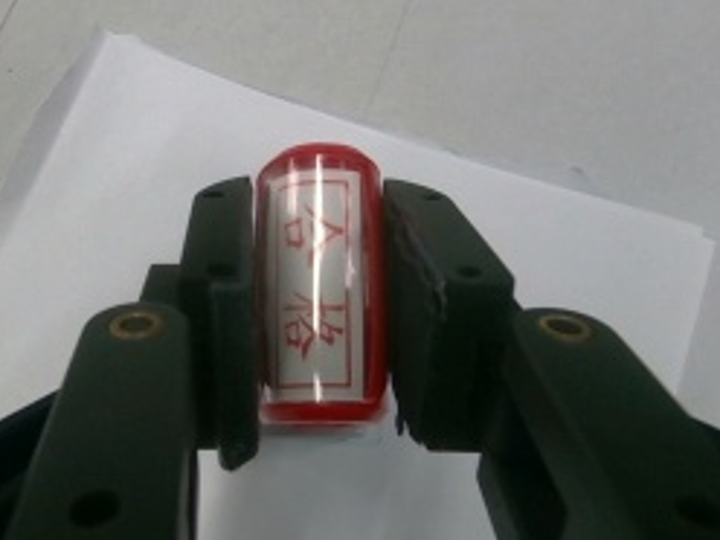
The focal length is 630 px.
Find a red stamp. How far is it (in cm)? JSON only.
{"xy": [320, 294], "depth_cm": 10.3}
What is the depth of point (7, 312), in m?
0.14
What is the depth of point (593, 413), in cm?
6.5
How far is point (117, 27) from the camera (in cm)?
15.6
